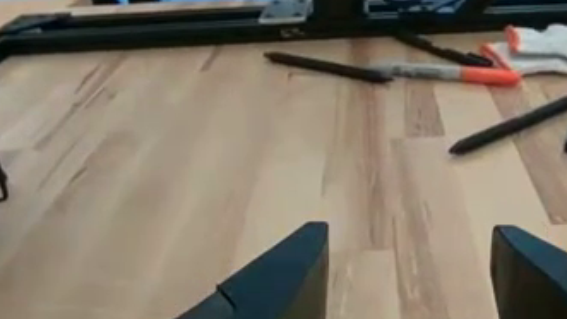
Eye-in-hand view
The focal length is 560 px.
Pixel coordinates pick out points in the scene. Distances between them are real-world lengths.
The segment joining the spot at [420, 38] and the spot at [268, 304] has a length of 21.3 in.
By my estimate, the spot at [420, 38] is 22.5 in from the camera.
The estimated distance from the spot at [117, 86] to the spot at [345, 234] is 12.5 in.
